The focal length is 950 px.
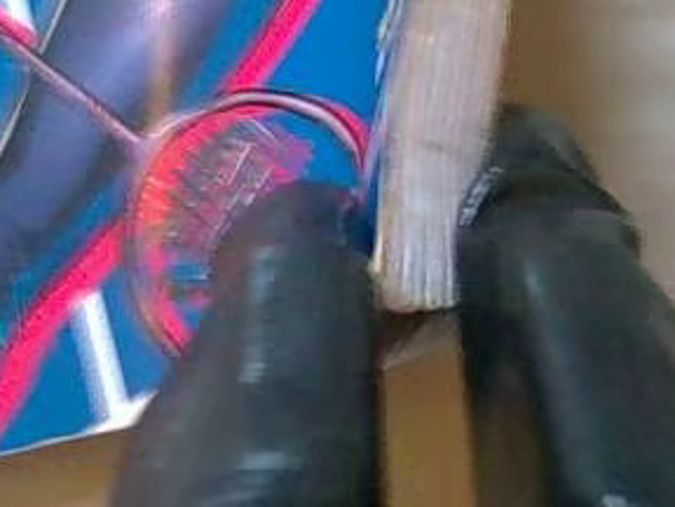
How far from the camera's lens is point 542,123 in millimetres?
112

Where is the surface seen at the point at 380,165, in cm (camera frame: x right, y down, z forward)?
(0.5, -1.0, 10.3)

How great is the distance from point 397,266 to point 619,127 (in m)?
0.047

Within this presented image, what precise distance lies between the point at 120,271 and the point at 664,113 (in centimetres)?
7.7

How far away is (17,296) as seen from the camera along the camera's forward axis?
133mm

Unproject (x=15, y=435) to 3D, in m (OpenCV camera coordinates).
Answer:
(-0.046, 0.026, 0.135)

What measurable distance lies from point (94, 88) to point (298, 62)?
28 mm

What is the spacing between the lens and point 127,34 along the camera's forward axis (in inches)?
4.98

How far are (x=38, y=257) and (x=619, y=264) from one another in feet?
0.287

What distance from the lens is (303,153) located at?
12.5cm

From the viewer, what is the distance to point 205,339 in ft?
0.233

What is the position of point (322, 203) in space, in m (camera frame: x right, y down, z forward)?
(-0.002, -0.005, 0.096)

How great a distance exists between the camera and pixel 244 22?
12.4 cm

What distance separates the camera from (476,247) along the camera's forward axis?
0.276ft

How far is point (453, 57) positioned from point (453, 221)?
23mm

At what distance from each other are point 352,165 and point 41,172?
4.4cm

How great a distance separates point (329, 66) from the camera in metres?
0.124

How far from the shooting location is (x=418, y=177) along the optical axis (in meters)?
0.099
